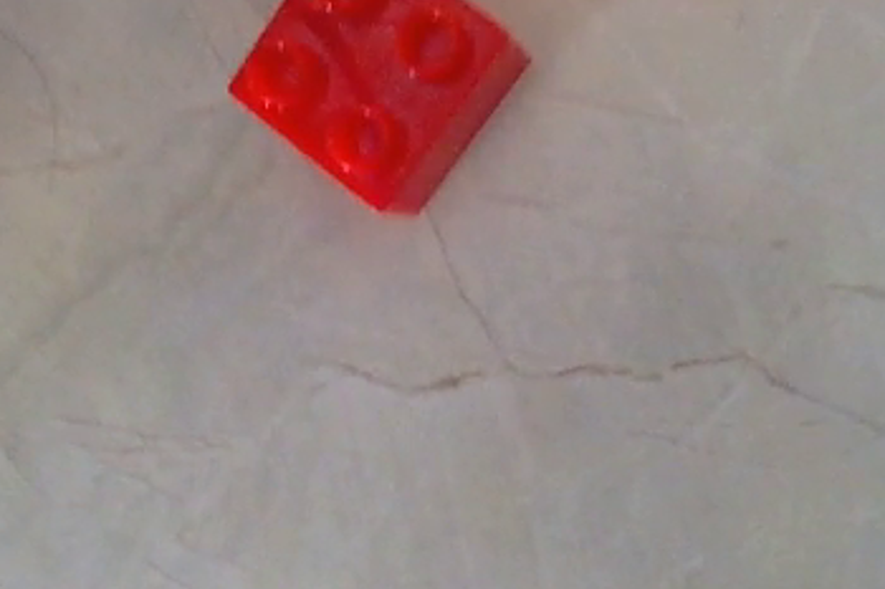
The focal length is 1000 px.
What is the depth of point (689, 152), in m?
0.149
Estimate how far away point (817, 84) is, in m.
0.142
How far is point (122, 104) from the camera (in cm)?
17.8
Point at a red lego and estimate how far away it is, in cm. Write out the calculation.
Location: (375, 69)
Endpoints: (283, 3), (468, 140)
Apparent size = sqrt((468 - 283)^2 + (140 - 3)^2) = 230 px
True size ≈ 3.4 cm
Distance = focal length * true size / apparent size = 1000 * 3.4 / 230 = 14.8 cm
